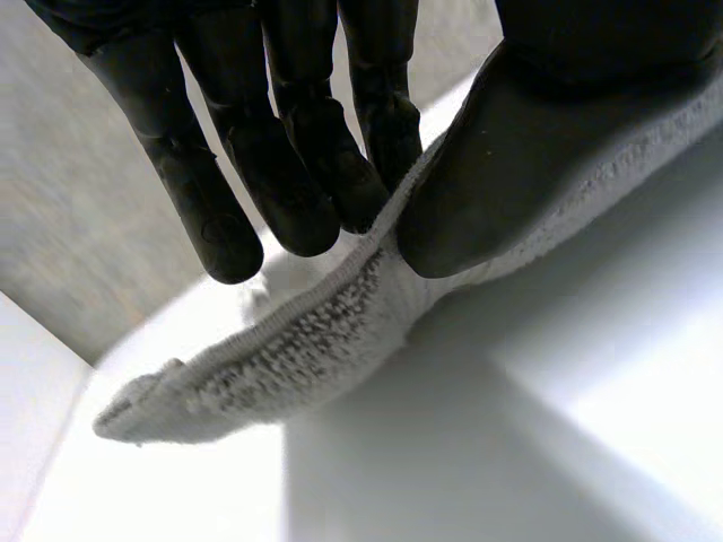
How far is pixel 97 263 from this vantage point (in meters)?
0.589

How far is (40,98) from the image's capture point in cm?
52.1

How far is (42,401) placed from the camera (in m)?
0.487

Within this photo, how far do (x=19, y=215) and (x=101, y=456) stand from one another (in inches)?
13.54

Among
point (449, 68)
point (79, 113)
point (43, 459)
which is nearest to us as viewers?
point (43, 459)

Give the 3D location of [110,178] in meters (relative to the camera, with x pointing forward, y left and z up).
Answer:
(0.568, 0.326, 0.124)

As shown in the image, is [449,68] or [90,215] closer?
[90,215]

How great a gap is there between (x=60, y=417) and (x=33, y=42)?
0.429m

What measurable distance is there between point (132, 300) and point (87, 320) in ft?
0.206

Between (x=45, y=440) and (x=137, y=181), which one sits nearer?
(x=45, y=440)

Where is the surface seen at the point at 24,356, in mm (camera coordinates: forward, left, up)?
(509, 392, -95)

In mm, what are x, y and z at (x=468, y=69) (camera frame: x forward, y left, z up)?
(697, -167, 325)

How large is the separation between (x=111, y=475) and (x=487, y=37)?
29.52 inches

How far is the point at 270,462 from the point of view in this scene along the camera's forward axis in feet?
0.874

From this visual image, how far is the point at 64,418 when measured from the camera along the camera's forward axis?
1.633ft

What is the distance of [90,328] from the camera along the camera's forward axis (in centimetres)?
60.7

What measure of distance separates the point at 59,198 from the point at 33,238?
62mm

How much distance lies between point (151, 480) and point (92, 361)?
0.369 metres

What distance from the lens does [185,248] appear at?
2.048 ft

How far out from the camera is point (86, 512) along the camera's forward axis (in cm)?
33.6

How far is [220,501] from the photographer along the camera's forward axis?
26.5 cm

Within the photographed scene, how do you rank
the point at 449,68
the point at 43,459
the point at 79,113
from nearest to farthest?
1. the point at 43,459
2. the point at 79,113
3. the point at 449,68
